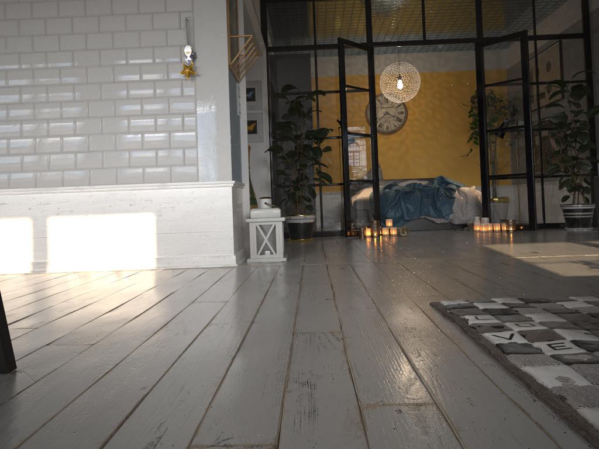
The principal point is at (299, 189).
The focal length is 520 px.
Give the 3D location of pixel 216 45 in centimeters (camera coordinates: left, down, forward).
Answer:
(58, -101, 362)

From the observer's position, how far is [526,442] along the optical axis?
0.88m

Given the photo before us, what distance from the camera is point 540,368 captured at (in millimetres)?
1179

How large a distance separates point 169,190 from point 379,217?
3.33 metres

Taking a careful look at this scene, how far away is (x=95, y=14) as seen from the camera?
144 inches

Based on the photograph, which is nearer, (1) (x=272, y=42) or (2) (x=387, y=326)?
(2) (x=387, y=326)

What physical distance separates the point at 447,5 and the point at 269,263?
14.5 feet

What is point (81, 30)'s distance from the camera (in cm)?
365

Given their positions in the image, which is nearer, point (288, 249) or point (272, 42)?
point (288, 249)

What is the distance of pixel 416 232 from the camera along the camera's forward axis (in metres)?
6.51

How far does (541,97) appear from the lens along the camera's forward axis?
6350 mm

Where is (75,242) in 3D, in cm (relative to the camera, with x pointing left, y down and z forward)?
(158, 38, 364)

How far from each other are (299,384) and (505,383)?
47 centimetres

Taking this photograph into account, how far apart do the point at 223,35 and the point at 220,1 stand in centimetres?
24

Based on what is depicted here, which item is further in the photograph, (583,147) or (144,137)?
(583,147)

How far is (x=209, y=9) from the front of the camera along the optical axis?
3.63 meters

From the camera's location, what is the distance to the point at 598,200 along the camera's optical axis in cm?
138

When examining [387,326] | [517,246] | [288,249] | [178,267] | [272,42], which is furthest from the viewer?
[272,42]

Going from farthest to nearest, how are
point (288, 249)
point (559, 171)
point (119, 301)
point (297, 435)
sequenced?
point (559, 171) > point (288, 249) > point (119, 301) > point (297, 435)

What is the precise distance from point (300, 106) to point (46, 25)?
2.92m

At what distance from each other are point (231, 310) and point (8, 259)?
92.8 inches

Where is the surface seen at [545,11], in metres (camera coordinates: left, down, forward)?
(-3.03, -2.18, 6.38)

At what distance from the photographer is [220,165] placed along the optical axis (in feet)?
11.8
